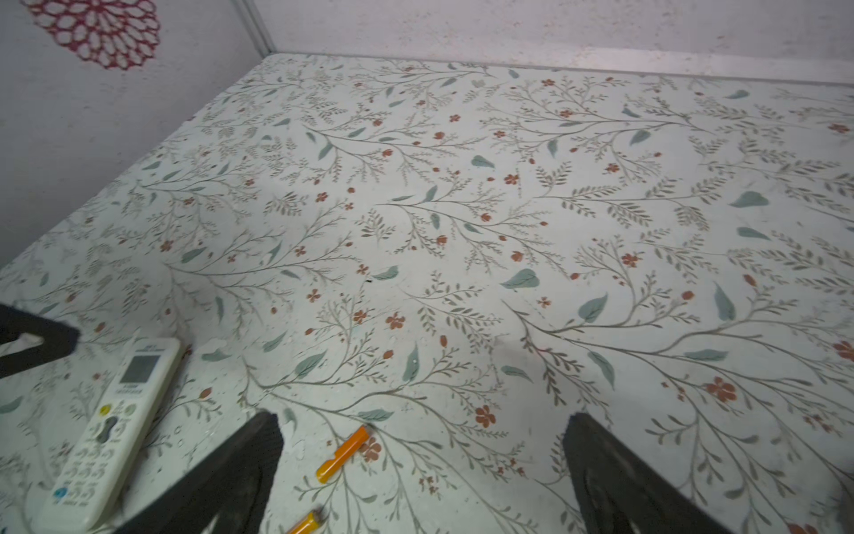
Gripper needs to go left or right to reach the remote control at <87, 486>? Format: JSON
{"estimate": "left"}

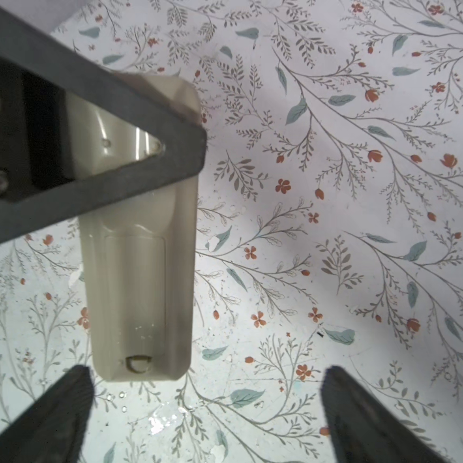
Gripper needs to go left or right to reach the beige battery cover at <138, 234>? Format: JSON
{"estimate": "left"}

